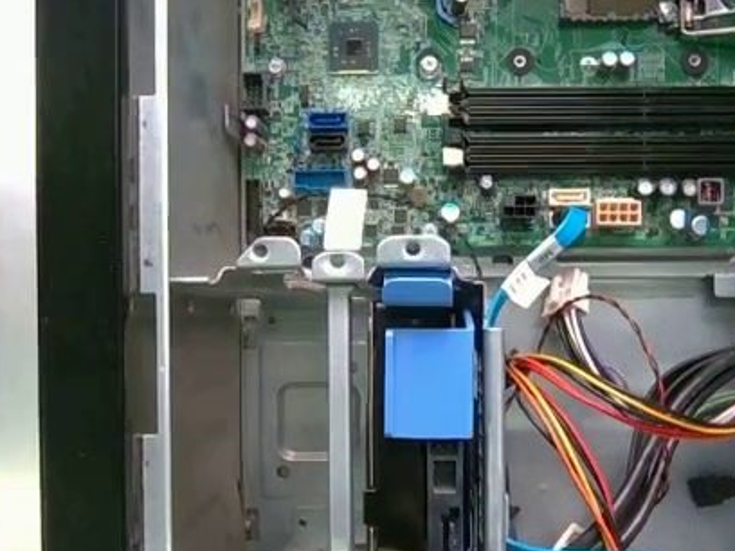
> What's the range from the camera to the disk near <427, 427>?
6.5 inches
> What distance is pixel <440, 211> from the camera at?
11.8 inches
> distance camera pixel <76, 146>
6.3 inches
